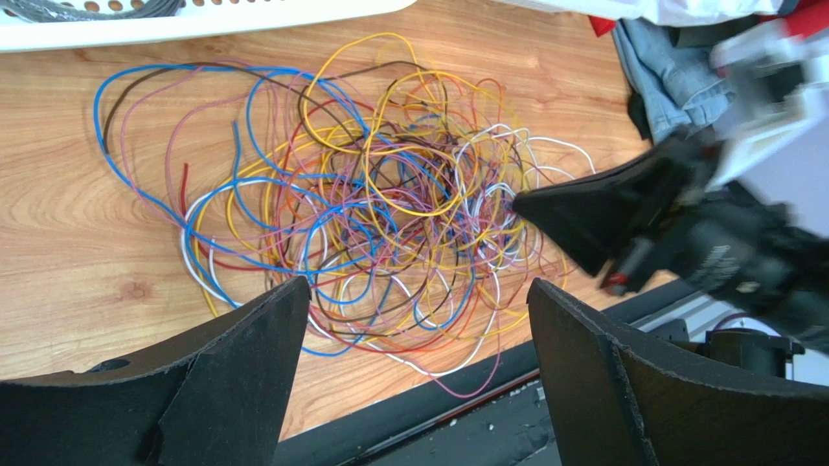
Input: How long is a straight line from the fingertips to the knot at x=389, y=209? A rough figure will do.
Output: about 0.19 metres
